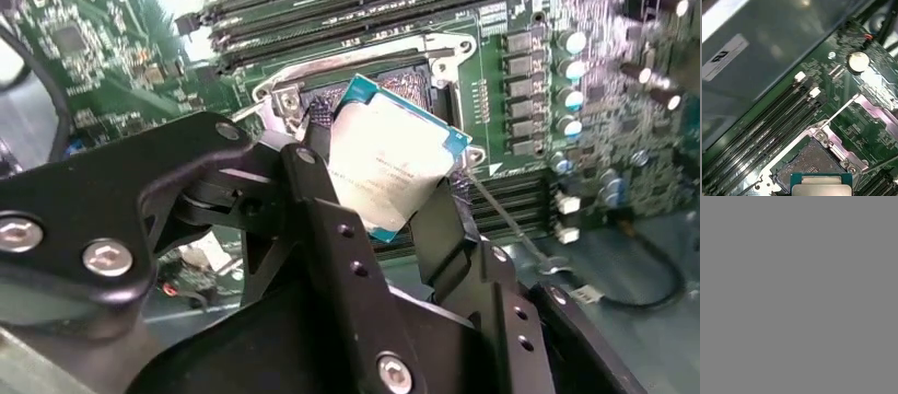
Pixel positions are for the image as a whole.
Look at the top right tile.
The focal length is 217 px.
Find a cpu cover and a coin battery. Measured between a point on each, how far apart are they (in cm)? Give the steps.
Cpu cover: at (884, 112), depth ≈ 21.6 cm
Coin battery: at (856, 62), depth ≈ 21.3 cm
Gap across the image ≈ 5.7 cm
Depth gap = 21.6 − 21.3 = 0.3 cm
Straight-line distance = √(gap across the image² + depth gap²) = √(5.7² + 0.3²) = 5.7 cm
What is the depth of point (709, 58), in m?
0.101
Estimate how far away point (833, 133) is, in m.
0.207
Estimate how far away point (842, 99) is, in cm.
21.9
